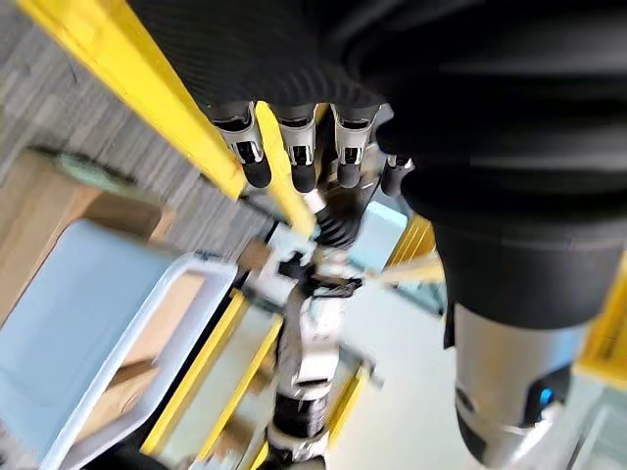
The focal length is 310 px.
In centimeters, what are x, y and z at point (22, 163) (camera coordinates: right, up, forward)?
(-77.4, 23.5, 79.3)

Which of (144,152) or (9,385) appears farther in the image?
(144,152)

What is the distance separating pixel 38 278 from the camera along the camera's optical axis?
2.529 ft

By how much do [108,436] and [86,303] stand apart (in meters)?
0.364

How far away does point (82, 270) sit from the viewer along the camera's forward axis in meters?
0.754

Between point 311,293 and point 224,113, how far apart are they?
0.867 feet

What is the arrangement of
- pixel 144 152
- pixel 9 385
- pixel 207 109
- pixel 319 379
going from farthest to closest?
1. pixel 144 152
2. pixel 9 385
3. pixel 319 379
4. pixel 207 109

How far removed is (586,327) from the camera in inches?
2.62

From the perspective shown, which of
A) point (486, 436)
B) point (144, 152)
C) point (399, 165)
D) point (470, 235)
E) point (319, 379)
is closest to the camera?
point (470, 235)

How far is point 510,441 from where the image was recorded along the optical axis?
3.40 inches

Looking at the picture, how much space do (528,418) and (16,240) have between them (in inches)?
42.64

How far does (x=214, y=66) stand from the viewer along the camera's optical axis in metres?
0.085

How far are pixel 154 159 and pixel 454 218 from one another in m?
1.374

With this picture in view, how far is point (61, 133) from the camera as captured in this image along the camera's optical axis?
2.746 feet

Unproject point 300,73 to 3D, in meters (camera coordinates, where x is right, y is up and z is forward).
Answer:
(-0.005, 0.046, 0.078)

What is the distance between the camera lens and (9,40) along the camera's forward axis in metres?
0.629

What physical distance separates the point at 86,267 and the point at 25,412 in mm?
328

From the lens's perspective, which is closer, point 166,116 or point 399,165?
point 399,165

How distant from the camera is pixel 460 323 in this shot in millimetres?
82

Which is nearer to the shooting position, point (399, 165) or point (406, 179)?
point (406, 179)

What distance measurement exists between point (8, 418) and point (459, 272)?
0.978m

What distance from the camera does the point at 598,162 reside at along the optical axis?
0.047 meters

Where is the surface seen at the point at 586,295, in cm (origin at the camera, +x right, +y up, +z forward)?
(5.3, -0.8, 6.1)
